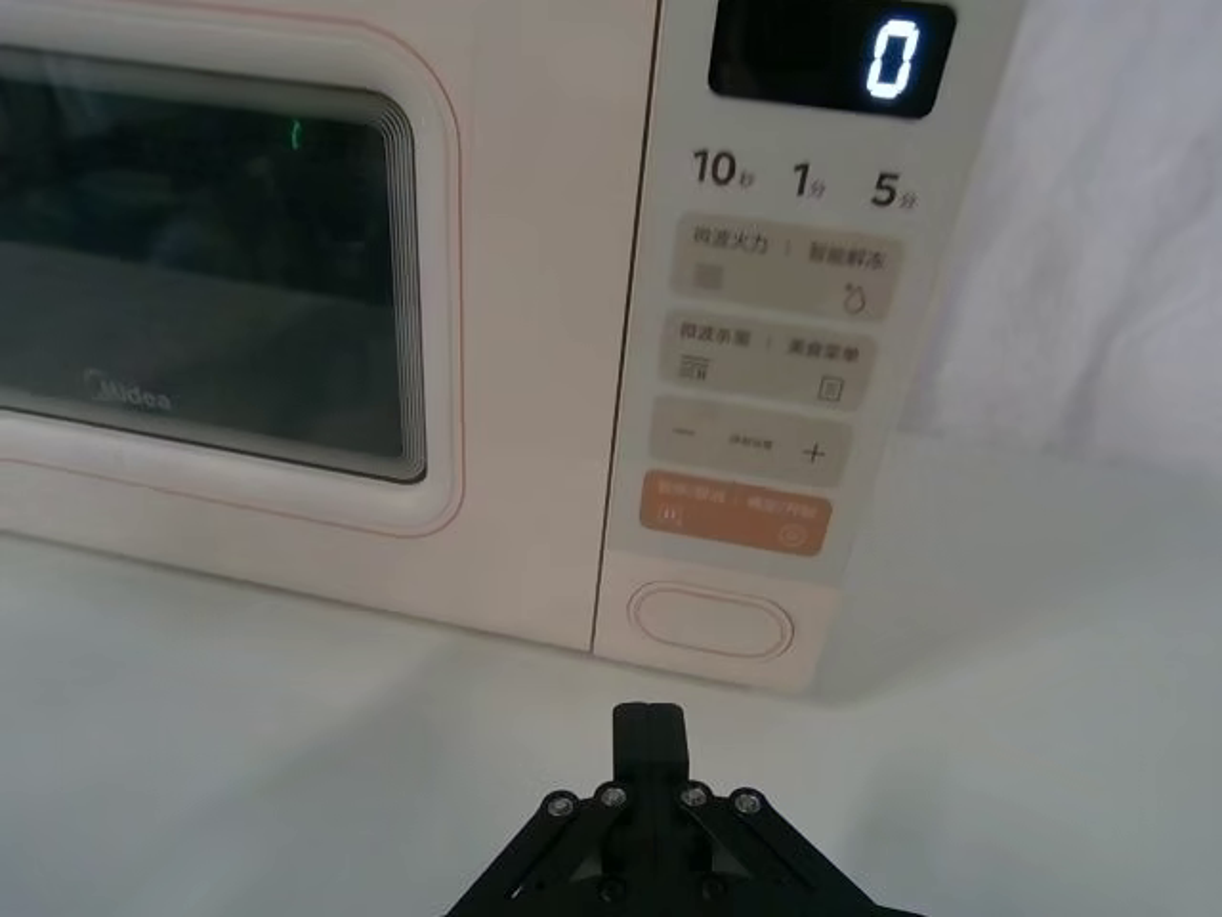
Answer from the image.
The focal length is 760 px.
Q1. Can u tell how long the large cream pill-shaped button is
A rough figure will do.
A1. 6 centimetres

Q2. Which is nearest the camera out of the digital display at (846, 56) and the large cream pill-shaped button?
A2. The digital display

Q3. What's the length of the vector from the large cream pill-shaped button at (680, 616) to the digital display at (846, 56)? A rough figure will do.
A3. 17 centimetres

